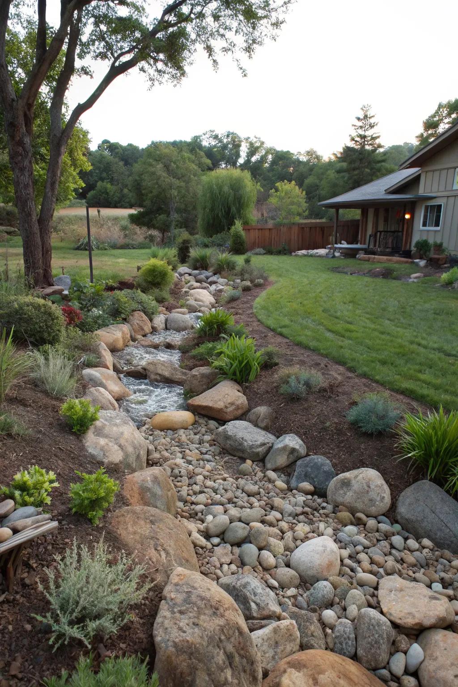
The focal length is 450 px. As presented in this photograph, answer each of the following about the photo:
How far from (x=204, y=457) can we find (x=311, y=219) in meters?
39.7

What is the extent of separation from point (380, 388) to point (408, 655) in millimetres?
3109

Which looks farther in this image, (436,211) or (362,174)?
(362,174)

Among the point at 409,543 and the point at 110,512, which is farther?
the point at 409,543

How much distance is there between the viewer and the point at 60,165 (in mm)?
9641

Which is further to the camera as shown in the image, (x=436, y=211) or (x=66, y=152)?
(x=436, y=211)

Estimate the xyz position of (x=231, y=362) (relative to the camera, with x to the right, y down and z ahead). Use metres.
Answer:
(0.04, 0.24, 5.89)

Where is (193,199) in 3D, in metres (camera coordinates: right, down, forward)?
(-2.20, -9.05, 28.00)

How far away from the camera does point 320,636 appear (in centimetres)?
265

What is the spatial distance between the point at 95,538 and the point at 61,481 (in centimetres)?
59

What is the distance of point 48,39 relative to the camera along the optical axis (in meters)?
10.6

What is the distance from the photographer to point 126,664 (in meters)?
1.73

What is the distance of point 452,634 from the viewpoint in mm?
2609

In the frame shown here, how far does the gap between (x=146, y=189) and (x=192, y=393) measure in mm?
25043

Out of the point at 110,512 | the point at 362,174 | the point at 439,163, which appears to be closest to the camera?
the point at 110,512

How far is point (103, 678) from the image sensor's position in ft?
5.36

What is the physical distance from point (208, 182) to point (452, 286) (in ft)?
46.3

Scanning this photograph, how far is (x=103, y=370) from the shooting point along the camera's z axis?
232 inches

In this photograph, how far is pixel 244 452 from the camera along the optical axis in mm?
4625

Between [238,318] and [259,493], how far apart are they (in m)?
5.53

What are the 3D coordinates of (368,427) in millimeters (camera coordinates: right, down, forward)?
(1353, 819, 4336)

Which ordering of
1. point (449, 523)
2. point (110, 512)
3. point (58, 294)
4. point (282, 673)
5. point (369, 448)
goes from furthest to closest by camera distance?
point (58, 294) → point (369, 448) → point (449, 523) → point (110, 512) → point (282, 673)

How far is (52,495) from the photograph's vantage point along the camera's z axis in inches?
109
